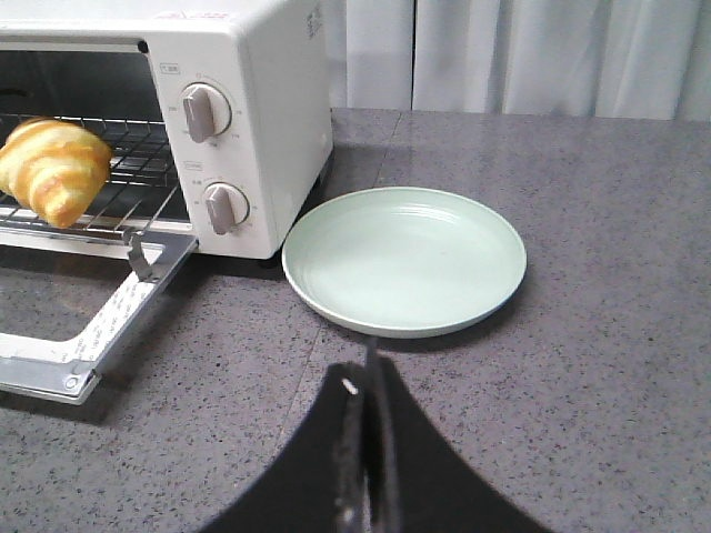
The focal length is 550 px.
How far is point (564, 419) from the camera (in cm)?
34.0
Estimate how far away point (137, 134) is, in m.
0.62
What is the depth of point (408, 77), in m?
0.73
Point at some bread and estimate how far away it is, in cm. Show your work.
Location: (56, 167)
Opposite edges: (25, 206), (78, 125)
Size in pixels = sqrt((78 - 25)^2 + (206 - 125)^2) = 97 px
True size: about 7.3 cm
Distance = focal length * true size / size in pixels = 550 * 7.3 / 97 = 41.4 cm
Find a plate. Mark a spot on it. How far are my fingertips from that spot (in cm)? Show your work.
Where the fingertips would meet: at (366, 403), depth: about 11.7 cm
Plate: at (389, 261), depth: about 47.0 cm
Forward = object depth - fingertip depth = 47.0 - 11.7 = 35.3 cm
Right of the fingertips: about 2.9 cm
Down from the fingertips: about -2.5 cm
Straight-line distance = sqrt(forward^2 + right^2 + down^2) = sqrt(35.3^2 + 2.9^2 + (-2.5)^2) = 35.5 cm
